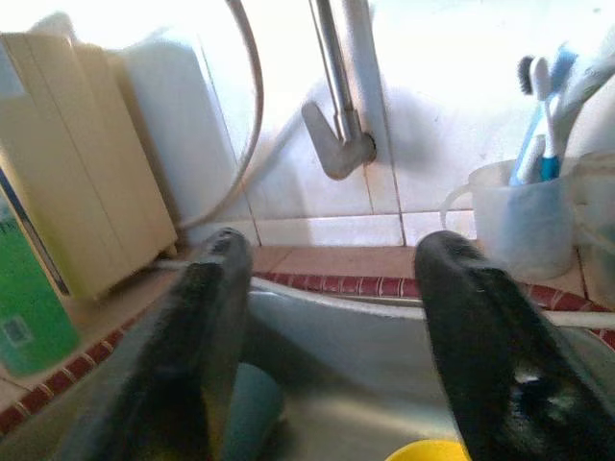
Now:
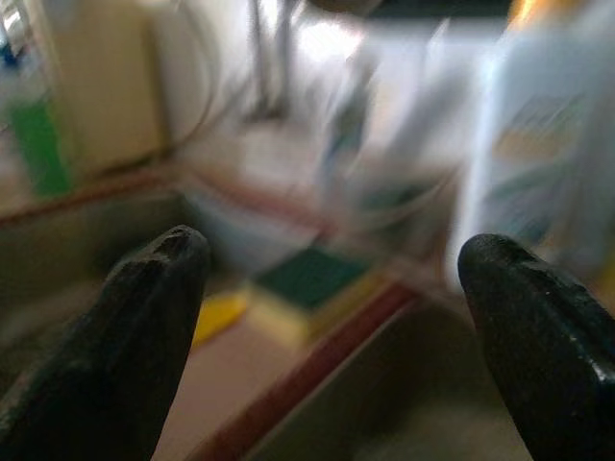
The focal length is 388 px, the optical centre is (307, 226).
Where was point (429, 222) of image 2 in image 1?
out of view
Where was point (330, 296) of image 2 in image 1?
out of view
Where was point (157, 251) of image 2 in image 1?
on the gripper
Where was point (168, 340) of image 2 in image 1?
on the gripper
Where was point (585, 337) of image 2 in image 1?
on the gripper
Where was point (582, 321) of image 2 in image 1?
on the gripper
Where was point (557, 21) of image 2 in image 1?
out of view
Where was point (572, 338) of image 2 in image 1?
on the gripper
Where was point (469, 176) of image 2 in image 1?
out of view
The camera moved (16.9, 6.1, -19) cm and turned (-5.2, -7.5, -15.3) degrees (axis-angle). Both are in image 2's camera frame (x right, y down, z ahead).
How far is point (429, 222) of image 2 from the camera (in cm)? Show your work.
In image 1: out of view, so can't triangulate
Depth: about 33.9 cm
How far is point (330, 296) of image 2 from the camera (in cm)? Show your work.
In image 1: out of view, so can't triangulate
Depth: about 28.8 cm
